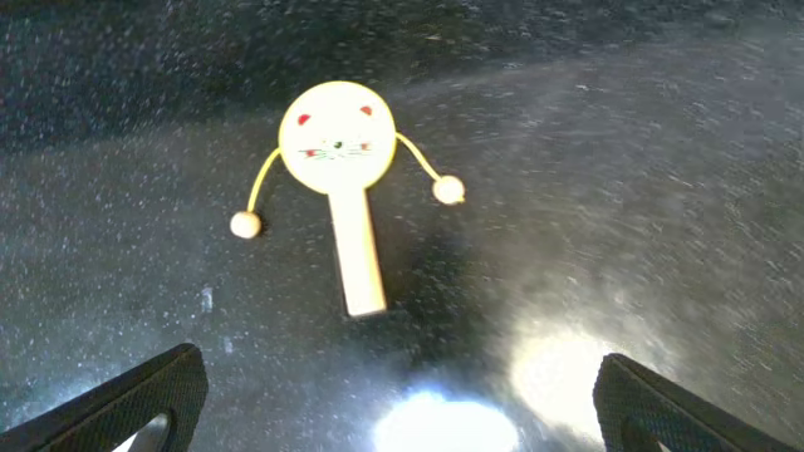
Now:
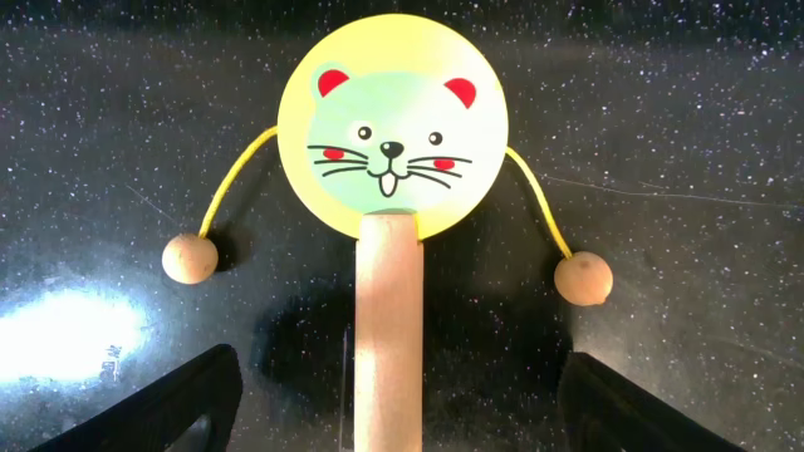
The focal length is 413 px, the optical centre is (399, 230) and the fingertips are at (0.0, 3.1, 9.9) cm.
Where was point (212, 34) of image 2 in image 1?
[239, 113]
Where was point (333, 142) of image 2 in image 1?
[310, 147]
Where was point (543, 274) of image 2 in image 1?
[429, 193]
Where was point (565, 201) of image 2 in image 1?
[435, 155]
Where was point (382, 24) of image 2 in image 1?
[323, 88]
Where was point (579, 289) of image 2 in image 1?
[447, 194]
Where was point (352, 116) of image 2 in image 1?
[316, 133]
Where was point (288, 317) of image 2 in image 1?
[301, 248]
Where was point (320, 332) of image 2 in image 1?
[321, 252]
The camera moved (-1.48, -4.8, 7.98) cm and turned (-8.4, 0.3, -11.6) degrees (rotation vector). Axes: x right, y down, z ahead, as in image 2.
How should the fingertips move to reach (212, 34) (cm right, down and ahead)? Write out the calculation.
Match in image 1: (239, 113)
Lens distortion: small
Without the rotation = (239, 113) rotated by (8.4, -0.3, 11.6) degrees = (262, 12)
Disparity in x = 262 - 212 = 50 px
Pixels from centre = 262 - 399 = -137 px
Depth = (focal length * move right - pixels from centre * move ahead) / disparity = (413 * (-1.48) - (-137) * 7.98) / 50 = (-611.24 - (-1093.26)) / 50 = 482.02 / 50 = 9.6 cm
Right of the camera = (x - centre x) * depth / focal length = (212 - 399) * 9.6 / 413 = -4.3 cm
Down from the camera = (y - centre y) * depth / focal length = (34 - 230) * 9.6 / 413 = -4.6 cm
From the fingertips = (right, down, depth) - fingertips = (-4.3, -4.6, 9.6) - (0.0, 3.1, 9.9) = (-4.3, -7.7, -0.3) cm
Between the fingers? no
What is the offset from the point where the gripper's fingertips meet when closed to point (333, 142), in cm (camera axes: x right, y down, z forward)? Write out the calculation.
Match in image 1: (310, 147)
Lens distortion: small
Without the rotation = (310, 147) rotated by (8.4, -0.3, 11.6) degrees = (329, 64)
Disparity in y = 64 - 142 = -78 px
Pixels from centre = 64 - 230 = -166 px
Depth = (focal length * move down - pixels from centre * move ahead) / disparity = (413 * (-4.8) - (-166) * 7.98) / (-78) = (-1982.4 - (-1324.68)) / (-78) = -657.72 / (-78) = 8.4 cm
Right of the camera = (x - centre x) * depth / focal length = (333 - 399) * 8.4 / 413 = -1.3 cm
Down from the camera = (y - centre y) * depth / focal length = (142 - 230) * 8.4 / 413 = -1.8 cm
From the fingertips = (right, down, depth) - fingertips = (-1.3, -1.8, 8.4) - (0.0, 3.1, 9.9) = (-1.3, -4.9, -1.5) cm
Between the fingers? no
